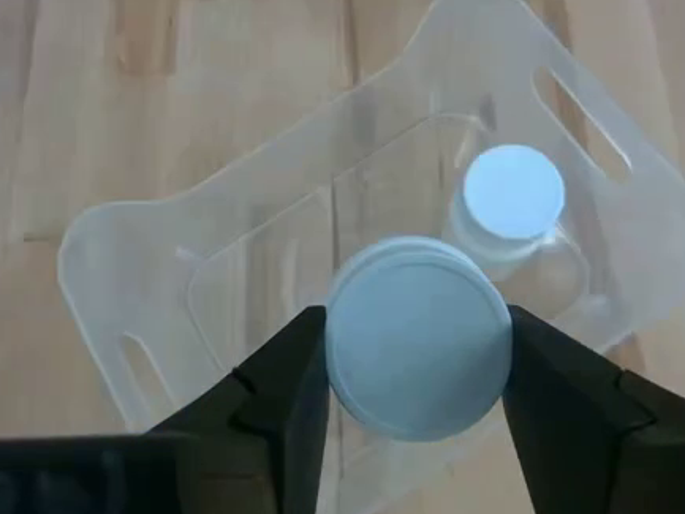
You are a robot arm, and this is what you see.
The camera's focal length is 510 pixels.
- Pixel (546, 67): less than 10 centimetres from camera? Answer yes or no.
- no
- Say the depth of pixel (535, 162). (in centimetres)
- roughly 18.3 centimetres
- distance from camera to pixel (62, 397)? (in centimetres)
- roughly 26.2 centimetres
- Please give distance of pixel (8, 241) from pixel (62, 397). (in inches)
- roughly 3.6 inches
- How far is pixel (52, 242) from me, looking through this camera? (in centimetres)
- roughly 28.2 centimetres
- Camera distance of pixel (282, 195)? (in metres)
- roughly 0.270 metres
